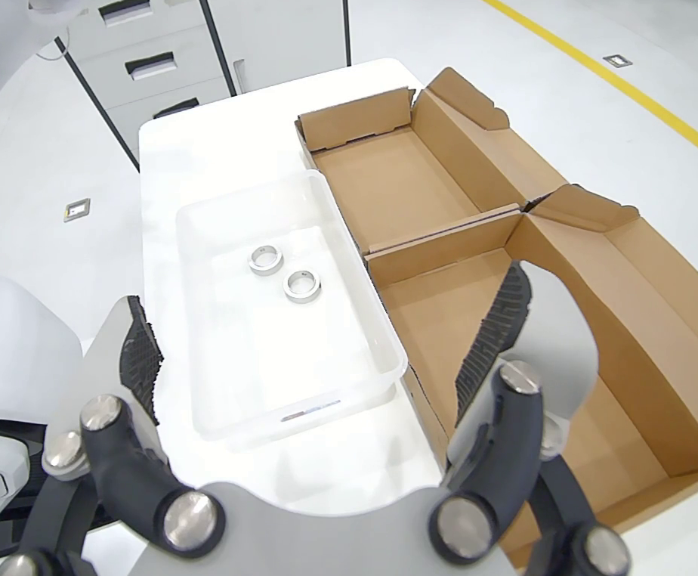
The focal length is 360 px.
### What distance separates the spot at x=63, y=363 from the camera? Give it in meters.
0.448

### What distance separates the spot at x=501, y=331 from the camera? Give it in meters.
0.089

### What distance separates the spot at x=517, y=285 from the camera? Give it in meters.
0.093

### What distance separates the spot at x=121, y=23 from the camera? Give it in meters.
0.820

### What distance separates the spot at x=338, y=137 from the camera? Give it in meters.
0.639

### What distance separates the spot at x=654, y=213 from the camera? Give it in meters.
1.384

